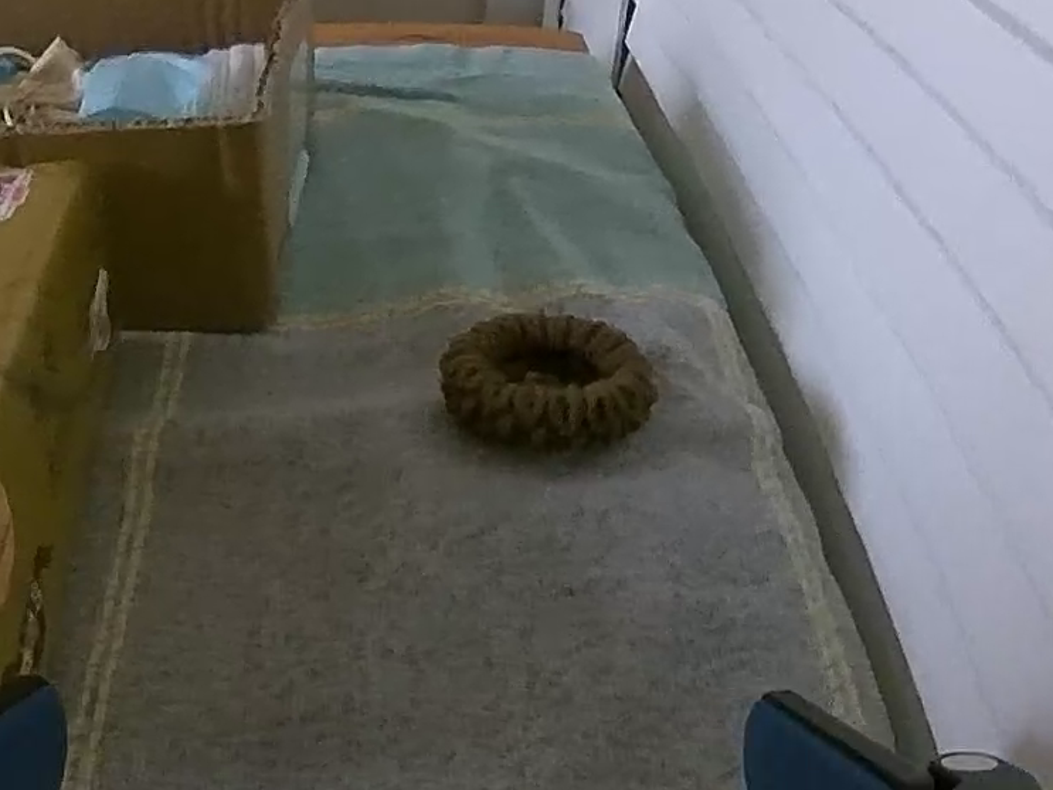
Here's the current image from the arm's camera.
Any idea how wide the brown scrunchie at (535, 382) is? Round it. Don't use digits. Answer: five centimetres
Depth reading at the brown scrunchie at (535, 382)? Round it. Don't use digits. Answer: twenty-three centimetres
